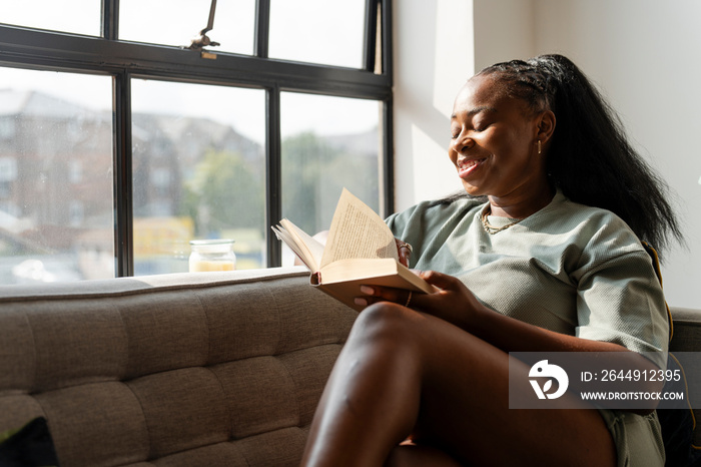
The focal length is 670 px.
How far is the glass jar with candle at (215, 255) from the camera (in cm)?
193.3
